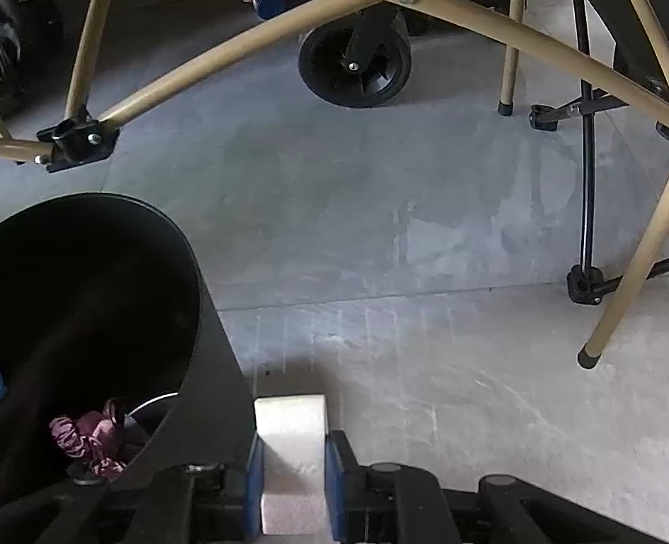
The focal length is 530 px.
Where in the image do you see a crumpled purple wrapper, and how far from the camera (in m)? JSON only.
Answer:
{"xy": [90, 433], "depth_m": 0.405}

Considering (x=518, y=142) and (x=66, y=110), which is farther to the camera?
(x=518, y=142)

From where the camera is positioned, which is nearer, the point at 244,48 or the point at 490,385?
the point at 244,48

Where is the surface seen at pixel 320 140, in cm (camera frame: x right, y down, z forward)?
(-1.8, -19.1, 75.4)

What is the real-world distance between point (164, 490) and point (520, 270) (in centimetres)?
57.1

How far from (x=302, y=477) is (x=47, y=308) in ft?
1.114

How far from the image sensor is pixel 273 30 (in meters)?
0.250

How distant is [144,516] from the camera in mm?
71

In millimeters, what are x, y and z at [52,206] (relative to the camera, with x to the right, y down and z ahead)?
(-187, -48, 316)

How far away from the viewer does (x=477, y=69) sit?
851mm

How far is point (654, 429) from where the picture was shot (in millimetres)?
462

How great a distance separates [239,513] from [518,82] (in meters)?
0.889

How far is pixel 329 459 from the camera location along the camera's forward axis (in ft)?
0.358

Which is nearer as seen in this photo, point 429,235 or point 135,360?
point 135,360

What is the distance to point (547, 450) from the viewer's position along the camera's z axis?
46.4 centimetres

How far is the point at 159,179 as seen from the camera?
73.5 cm

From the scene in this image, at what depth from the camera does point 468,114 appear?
2.531 ft

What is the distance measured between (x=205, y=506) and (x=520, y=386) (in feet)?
1.574
